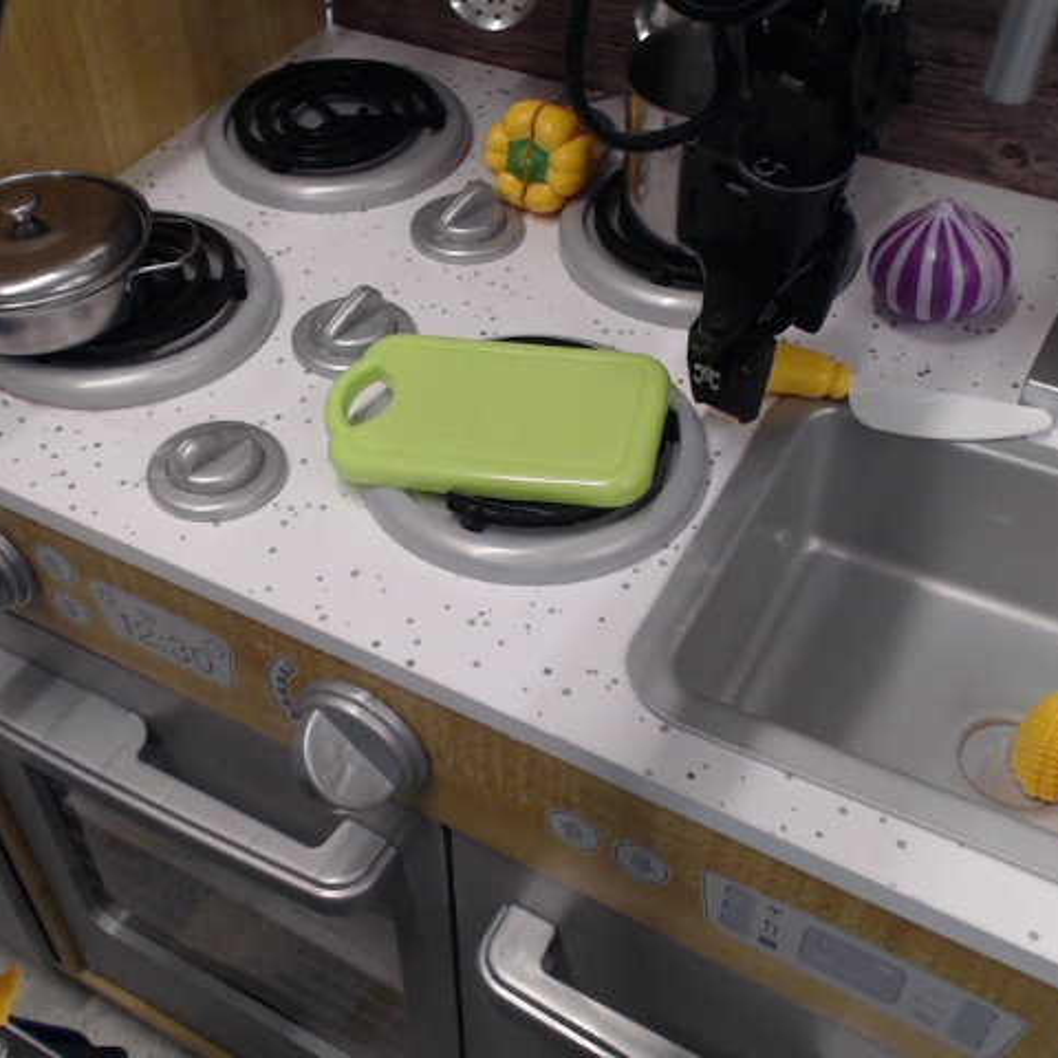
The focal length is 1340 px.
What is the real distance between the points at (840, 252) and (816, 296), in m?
0.03
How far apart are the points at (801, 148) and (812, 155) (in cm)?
0.4
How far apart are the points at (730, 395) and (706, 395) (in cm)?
1.2
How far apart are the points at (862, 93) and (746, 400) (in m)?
0.13
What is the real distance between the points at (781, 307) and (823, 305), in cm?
2.0
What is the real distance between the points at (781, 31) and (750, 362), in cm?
11.0
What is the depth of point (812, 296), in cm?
53.3
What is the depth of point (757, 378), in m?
0.49
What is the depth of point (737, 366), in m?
0.48
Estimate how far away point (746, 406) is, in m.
0.50
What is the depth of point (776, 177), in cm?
43.7
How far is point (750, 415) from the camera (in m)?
0.51
